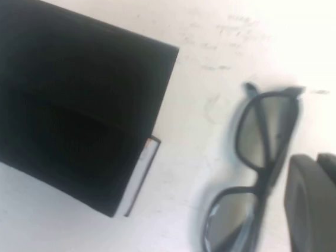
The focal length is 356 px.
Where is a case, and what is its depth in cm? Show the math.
Location: (73, 103)
Edge pixels: (32, 176), (85, 16)
Apparent size = √((85 − 32)² + (176 − 16)²) = 169 px
Actual size ≈ 13.0 cm
Depth = focal length × actual size / apparent size = 356 × 13.0 / 169 = 27.4 cm
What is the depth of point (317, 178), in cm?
9.7
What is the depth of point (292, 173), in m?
0.114
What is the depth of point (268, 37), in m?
0.303
